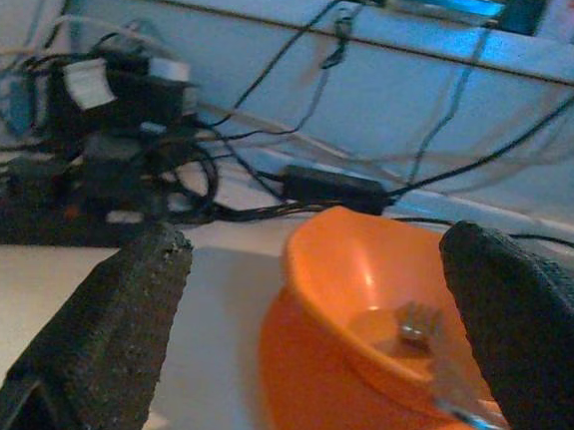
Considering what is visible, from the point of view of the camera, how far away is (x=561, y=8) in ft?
1.519

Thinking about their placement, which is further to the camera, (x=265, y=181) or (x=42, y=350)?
(x=265, y=181)

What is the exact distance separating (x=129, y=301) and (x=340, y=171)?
490mm

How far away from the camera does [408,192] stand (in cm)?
53.8

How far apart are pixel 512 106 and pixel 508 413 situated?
49.6cm

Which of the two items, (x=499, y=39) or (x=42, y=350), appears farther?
(x=499, y=39)

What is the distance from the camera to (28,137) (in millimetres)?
469

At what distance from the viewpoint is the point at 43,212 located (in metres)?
0.307

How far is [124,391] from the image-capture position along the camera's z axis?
0.065m

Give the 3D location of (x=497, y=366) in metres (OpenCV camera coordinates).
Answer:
(0.040, 0.029, 0.078)

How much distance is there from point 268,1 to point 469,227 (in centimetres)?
46.9

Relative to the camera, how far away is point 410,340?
0.888 feet

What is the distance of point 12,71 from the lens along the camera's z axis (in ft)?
1.492

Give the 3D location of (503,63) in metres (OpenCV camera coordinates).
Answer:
(0.250, -0.175, 0.464)

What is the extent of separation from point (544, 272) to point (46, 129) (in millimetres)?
515

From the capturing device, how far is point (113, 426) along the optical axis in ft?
0.204

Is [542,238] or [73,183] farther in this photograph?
[542,238]

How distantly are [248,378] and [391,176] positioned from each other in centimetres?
38.2

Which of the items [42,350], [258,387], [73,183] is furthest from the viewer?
[73,183]

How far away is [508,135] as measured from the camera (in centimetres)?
49.2

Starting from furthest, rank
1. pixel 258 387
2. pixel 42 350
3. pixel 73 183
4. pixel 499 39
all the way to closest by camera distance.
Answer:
pixel 499 39 → pixel 73 183 → pixel 258 387 → pixel 42 350

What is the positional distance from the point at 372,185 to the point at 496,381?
41.9 cm

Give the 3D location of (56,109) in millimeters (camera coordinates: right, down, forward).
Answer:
(-258, -118, 444)
